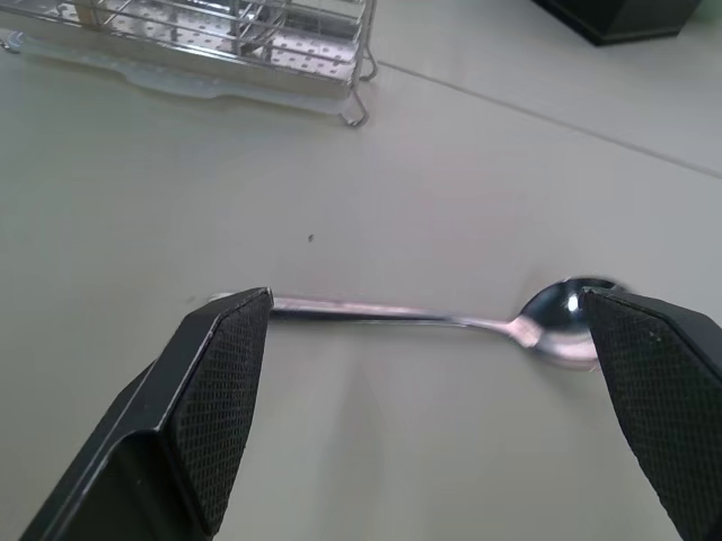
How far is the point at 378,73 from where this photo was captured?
29.9 cm

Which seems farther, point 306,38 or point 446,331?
point 306,38

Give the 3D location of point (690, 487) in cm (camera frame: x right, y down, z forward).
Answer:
(5.0, 3.3, 6.6)

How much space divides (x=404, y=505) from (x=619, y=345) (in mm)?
83

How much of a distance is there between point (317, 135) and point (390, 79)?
0.286 ft

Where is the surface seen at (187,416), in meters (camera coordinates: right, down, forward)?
(-0.023, 0.020, 0.061)

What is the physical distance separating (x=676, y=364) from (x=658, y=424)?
1.1 cm

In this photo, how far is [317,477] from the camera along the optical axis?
13.4 cm

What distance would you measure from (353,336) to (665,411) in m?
0.11

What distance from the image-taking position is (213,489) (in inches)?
2.64

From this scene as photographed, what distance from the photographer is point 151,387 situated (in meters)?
0.06

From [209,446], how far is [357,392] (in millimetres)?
93

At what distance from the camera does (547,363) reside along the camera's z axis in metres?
0.17

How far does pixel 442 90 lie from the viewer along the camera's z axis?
297 millimetres

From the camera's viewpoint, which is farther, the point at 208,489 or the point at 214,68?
the point at 214,68

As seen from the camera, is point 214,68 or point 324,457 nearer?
point 324,457

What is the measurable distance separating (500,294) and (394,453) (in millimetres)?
85

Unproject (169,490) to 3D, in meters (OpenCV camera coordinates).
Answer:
(-0.026, 0.030, 0.061)

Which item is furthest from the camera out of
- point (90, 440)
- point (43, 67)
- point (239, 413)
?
point (43, 67)

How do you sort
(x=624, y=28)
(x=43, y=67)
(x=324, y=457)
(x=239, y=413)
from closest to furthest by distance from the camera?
(x=239, y=413), (x=324, y=457), (x=43, y=67), (x=624, y=28)

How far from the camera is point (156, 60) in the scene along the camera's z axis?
0.24 m

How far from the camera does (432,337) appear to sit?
0.17m

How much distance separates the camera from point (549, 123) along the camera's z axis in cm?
29.7
